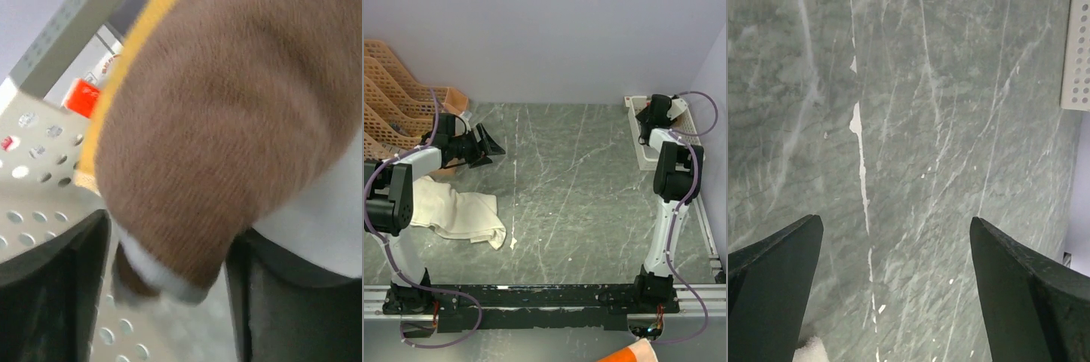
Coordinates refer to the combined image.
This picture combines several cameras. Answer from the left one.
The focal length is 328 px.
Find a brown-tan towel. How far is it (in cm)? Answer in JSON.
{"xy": [231, 136], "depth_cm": 11.1}
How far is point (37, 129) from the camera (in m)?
0.16
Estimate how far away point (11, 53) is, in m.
0.18
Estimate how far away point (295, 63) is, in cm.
11.3
